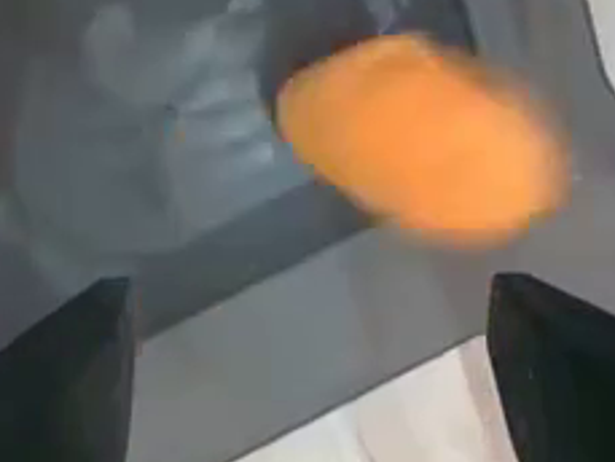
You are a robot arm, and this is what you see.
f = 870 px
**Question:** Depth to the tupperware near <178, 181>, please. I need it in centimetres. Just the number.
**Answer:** 24.0

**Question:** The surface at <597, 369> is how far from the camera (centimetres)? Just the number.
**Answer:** 8.3

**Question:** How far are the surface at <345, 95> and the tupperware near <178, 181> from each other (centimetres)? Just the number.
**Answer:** 5.4

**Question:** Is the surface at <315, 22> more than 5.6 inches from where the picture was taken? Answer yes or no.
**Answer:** Yes.

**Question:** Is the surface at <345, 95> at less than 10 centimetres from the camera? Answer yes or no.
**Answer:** No.

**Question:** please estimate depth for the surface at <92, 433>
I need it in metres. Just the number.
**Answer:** 0.084

